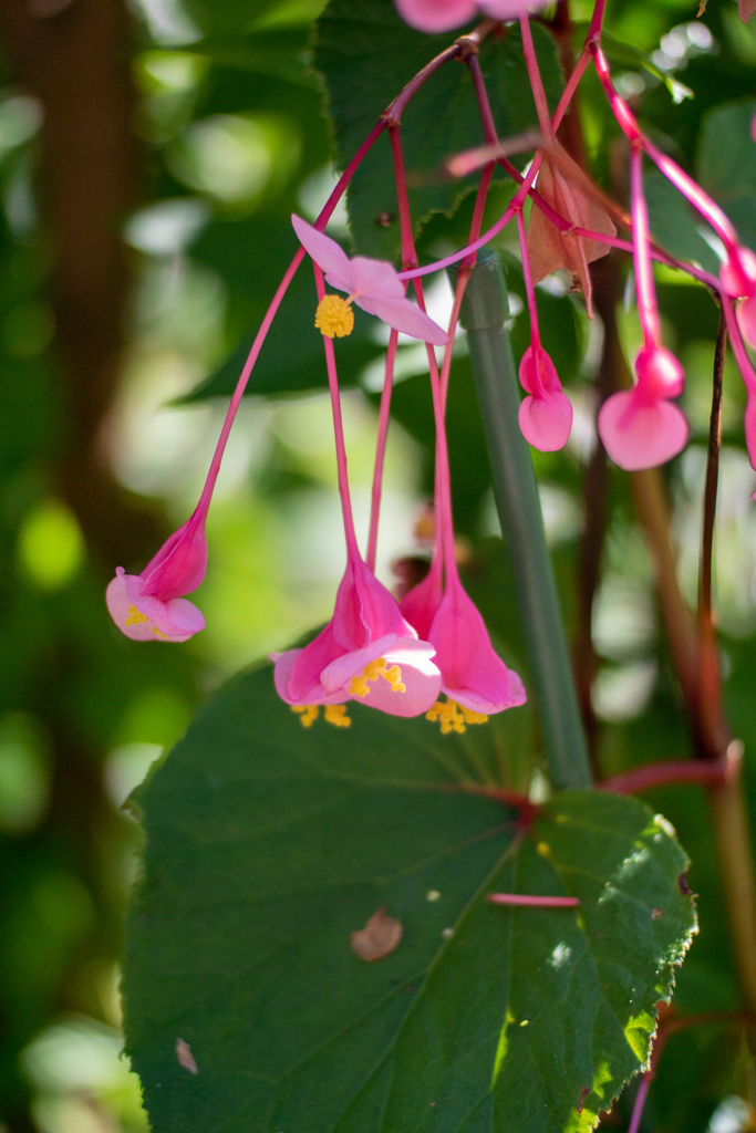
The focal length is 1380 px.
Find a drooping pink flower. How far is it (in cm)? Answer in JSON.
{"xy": [539, 374], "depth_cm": 19.1}
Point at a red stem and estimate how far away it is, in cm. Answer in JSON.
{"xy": [338, 428], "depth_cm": 19.5}
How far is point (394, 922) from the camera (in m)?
0.24
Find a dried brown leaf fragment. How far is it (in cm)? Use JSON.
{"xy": [572, 210], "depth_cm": 19.1}
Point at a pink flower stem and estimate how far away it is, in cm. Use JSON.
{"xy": [435, 378], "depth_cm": 19.5}
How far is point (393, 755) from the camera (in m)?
0.27
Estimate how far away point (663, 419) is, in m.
0.17
